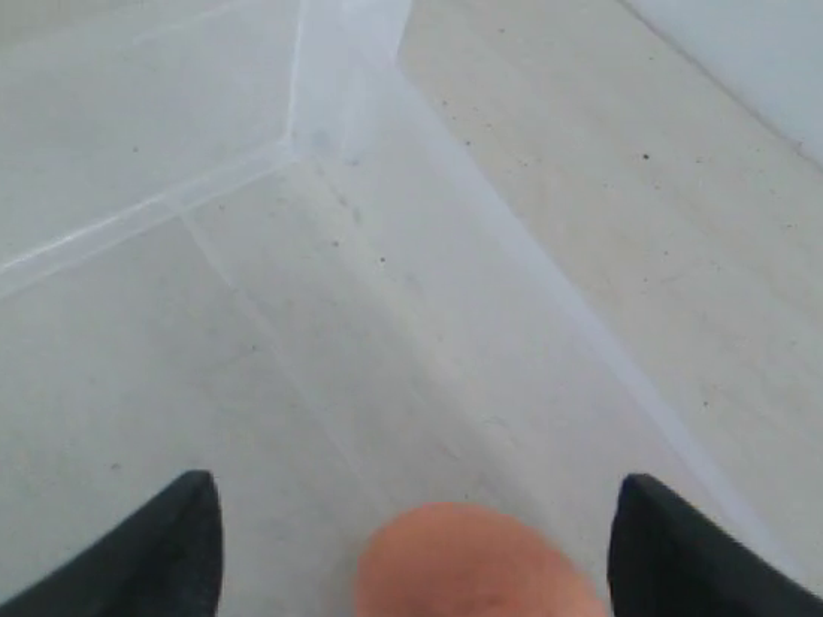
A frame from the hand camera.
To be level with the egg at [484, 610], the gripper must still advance 0.006 m.
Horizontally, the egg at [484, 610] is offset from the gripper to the right.
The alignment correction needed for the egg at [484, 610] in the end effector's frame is 0.011 m to the right and 0.023 m down.
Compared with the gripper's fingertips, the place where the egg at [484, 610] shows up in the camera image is lower.
